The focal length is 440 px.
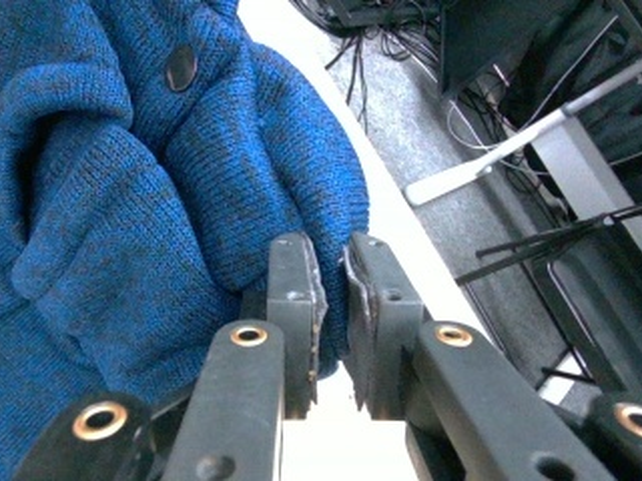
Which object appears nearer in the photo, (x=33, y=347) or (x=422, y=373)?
(x=422, y=373)

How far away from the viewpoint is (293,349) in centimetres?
7.8

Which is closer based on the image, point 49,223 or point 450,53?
point 49,223

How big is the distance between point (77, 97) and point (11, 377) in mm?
109

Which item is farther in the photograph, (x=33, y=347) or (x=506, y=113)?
(x=506, y=113)

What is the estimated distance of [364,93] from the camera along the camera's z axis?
1.52 meters

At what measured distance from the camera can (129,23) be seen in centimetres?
10.9

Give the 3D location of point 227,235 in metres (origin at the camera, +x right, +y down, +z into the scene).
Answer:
(-0.020, -0.001, 0.094)

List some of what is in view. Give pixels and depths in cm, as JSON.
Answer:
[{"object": "knit", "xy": [65, 201], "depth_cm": 8.7}]

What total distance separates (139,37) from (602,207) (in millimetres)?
1591

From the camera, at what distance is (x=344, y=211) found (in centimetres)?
10.5

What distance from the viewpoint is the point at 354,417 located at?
0.29m

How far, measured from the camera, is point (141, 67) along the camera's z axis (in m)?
0.10

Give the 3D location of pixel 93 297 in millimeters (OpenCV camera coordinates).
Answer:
(-51, 13, 94)

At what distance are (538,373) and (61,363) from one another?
157.8 centimetres

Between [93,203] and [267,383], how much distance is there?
0.06m

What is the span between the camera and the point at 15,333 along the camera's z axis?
0.14m

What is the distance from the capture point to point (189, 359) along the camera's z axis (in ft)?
0.31
